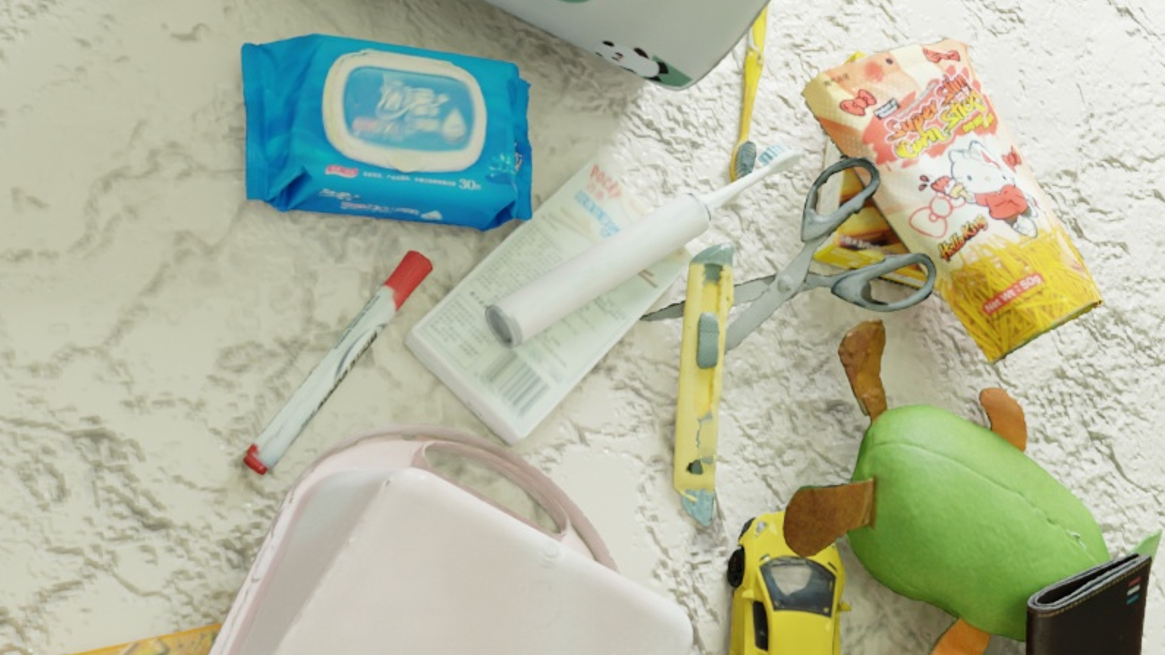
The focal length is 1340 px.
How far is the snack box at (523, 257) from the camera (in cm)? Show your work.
Opposite edges: (448, 388), (636, 200)
True span parallel to the image plane ≈ 14.9 cm
Span in the image = sqrt((636 - 448)^2 + (388 - 200)^2) = 266 px
Distance from the camera = focal length * true span / span in the image = 1340 * 14.9 / 266 = 75.1 cm
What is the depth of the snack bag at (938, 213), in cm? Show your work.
Opposite edges: (874, 52), (1033, 339)
True span parallel to the image plane ≈ 20.4 cm
Span in the image = sqrt((1033 - 874)^2 + (339 - 52)^2) = 328 px
Distance from the camera = focal length * true span / span in the image = 1340 * 20.4 / 328 = 83.3 cm
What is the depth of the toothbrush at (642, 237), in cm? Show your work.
Opposite edges: (493, 332), (795, 151)
True span parallel to the image plane ≈ 19.9 cm
Span in the image = sqrt((795 - 493)^2 + (332 - 151)^2) = 352 px
Distance from the camera = focal length * true span / span in the image = 1340 * 19.9 / 352 = 75.8 cm
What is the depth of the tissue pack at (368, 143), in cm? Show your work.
Opposite edges: (245, 116), (531, 145)
True span parallel to the image plane ≈ 15.5 cm
Span in the image = sqrt((531 - 245)^2 + (145 - 116)^2) = 287 px
Distance from the camera = focal length * true span / span in the image = 1340 * 15.5 / 287 = 72.4 cm
